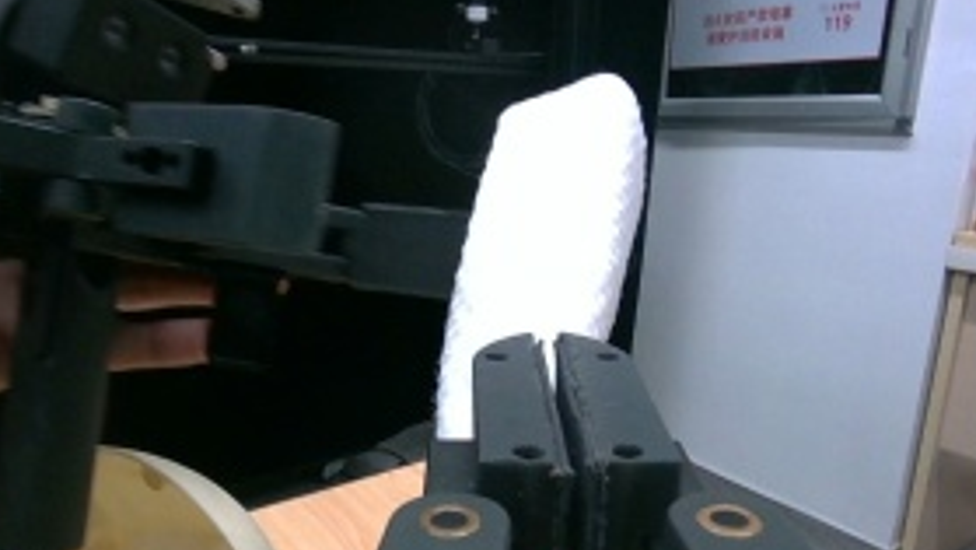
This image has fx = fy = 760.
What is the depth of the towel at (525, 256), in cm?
14.2
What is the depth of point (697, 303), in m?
1.844
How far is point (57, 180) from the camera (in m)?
0.151
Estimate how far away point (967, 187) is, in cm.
134.3
